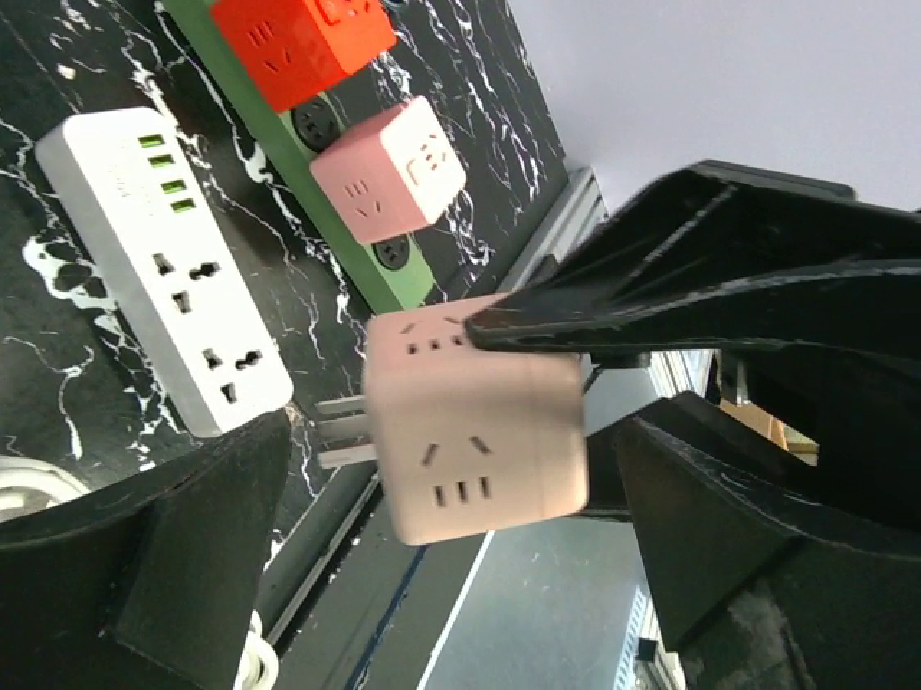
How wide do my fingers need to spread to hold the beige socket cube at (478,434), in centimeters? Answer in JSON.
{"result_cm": 6}
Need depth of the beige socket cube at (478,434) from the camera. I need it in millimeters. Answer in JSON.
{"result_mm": 147}
